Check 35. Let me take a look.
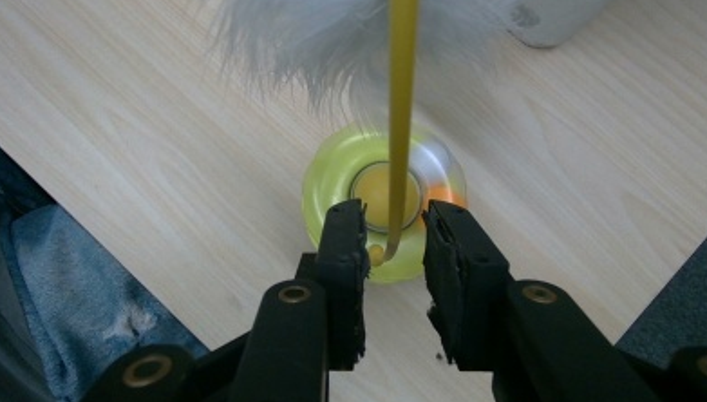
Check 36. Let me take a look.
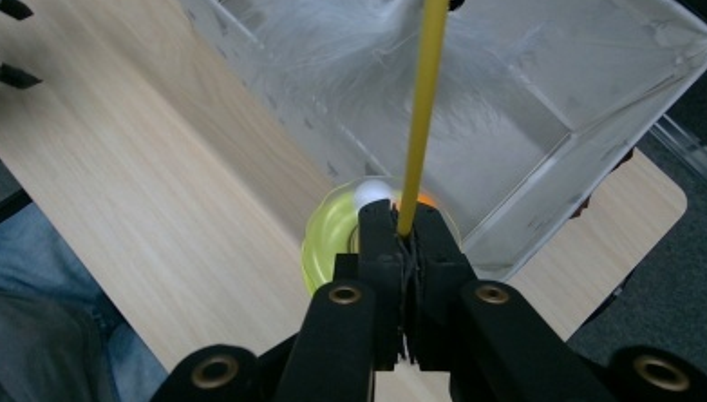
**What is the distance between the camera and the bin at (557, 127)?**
~492 mm

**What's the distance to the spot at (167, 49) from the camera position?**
~520 mm

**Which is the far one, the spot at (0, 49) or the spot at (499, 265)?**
The spot at (0, 49)

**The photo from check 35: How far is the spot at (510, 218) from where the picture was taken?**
~248 mm

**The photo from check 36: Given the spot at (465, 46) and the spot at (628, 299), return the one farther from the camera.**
The spot at (628, 299)

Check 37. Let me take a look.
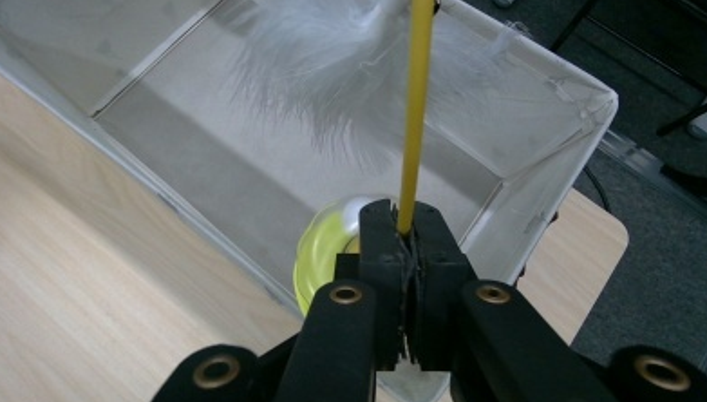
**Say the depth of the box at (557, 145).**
~366 mm

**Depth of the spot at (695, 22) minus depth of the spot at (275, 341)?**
~931 mm

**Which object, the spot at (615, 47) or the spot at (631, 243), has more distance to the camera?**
The spot at (615, 47)

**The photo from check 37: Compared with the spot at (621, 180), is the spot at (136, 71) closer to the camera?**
Yes

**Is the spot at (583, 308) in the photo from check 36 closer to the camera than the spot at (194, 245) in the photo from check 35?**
No

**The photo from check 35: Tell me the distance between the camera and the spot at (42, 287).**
~263 mm

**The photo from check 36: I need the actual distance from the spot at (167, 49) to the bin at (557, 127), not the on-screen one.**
~514 mm

